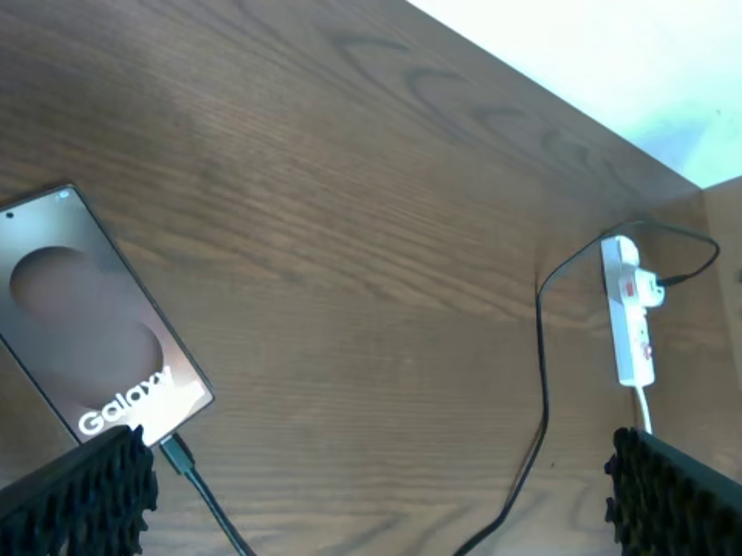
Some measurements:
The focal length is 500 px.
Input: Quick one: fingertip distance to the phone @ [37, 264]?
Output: I estimate 0.282 m.
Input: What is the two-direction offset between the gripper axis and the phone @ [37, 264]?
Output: Move 0.203 m left and 0.047 m down.
